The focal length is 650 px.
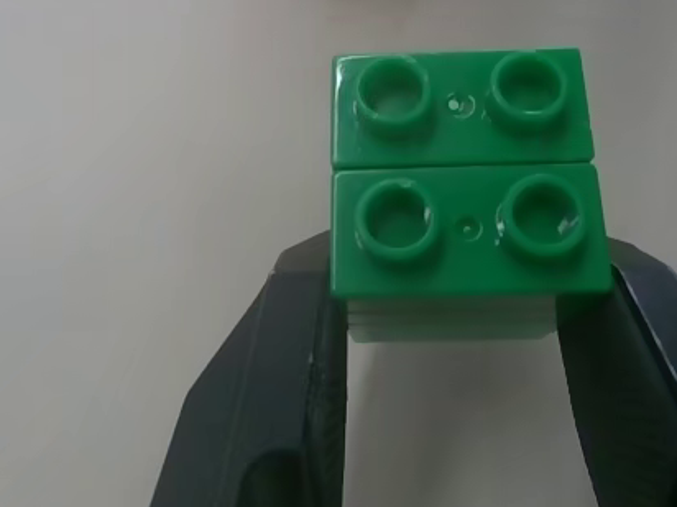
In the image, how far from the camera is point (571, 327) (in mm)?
92

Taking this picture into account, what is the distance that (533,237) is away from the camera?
0.078 metres

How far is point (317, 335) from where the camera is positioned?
0.235 feet

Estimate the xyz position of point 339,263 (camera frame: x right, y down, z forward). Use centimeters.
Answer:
(0.0, 0.1, 7.8)

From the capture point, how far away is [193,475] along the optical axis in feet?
0.202

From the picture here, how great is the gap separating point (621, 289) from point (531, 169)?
0.018 m

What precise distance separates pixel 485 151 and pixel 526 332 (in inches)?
1.31

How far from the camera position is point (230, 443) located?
0.206ft

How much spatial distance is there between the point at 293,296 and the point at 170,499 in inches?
1.03

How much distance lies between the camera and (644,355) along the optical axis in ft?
0.220

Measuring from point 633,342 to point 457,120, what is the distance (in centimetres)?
3.5

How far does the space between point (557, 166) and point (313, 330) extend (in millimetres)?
37

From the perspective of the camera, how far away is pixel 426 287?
0.076 metres

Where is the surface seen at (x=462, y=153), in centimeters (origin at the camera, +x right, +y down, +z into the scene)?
(1.6, -1.3, 8.2)

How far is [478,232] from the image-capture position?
0.077 metres

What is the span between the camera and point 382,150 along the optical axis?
84mm

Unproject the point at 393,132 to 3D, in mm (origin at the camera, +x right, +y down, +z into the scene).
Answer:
(7, -16, 82)

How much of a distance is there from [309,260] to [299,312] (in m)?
0.013
